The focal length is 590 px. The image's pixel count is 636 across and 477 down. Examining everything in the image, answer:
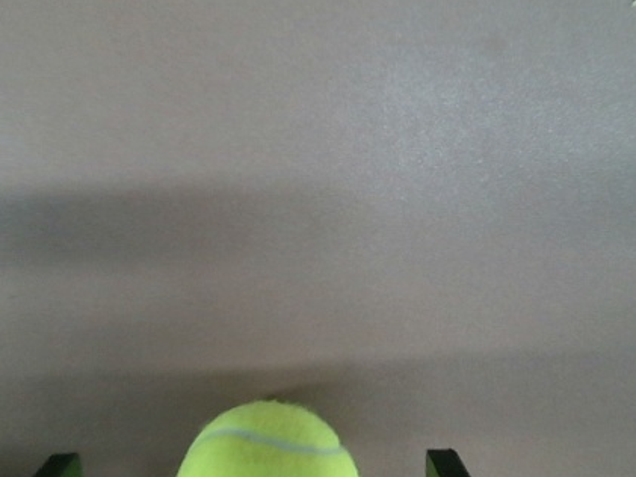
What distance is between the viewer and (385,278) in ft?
0.779

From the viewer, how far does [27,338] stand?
23.2 centimetres

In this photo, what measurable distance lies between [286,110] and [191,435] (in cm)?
13.8

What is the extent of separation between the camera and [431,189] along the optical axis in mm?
235

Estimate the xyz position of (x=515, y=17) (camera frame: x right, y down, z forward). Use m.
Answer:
(0.076, -0.085, 0.229)

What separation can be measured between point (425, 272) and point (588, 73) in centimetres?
10.0

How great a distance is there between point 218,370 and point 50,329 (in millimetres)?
70

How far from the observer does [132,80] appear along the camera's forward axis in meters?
0.223

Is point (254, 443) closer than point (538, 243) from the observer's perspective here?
Yes

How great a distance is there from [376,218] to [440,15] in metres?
0.081

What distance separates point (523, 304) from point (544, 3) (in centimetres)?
11.8

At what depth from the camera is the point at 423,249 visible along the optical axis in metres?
0.237

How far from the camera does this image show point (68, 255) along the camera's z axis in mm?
229

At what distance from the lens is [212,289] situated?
23.4 cm

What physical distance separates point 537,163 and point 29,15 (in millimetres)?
205

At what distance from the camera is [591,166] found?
0.779ft

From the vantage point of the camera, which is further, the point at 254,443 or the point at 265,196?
the point at 265,196

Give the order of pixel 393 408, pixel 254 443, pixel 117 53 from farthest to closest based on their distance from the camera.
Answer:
pixel 393 408 > pixel 117 53 > pixel 254 443

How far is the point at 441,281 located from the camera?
0.785 feet

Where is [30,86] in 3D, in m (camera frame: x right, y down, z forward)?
(-0.111, -0.058, 0.221)

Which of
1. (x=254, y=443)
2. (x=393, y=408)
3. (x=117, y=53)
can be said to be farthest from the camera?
(x=393, y=408)

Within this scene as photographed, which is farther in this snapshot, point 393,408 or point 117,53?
point 393,408

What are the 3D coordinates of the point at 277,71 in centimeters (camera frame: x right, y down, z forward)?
(-1.6, -6.4, 22.6)
